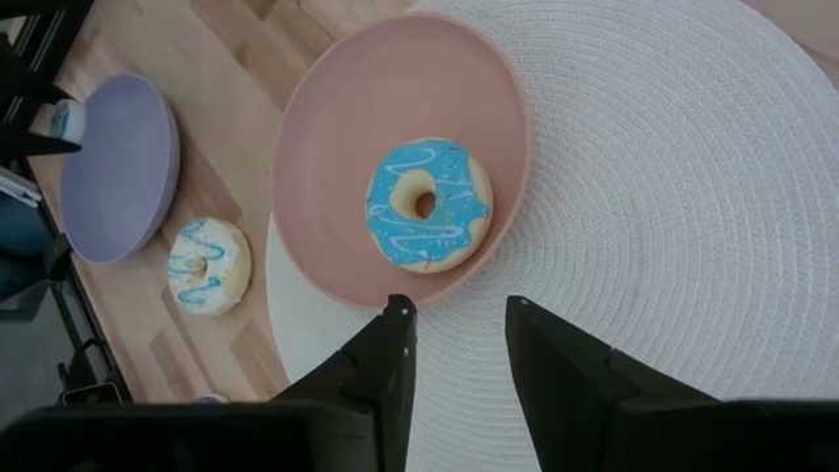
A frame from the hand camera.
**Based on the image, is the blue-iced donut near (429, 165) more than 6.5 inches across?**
no

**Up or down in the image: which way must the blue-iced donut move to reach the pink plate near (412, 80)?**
up

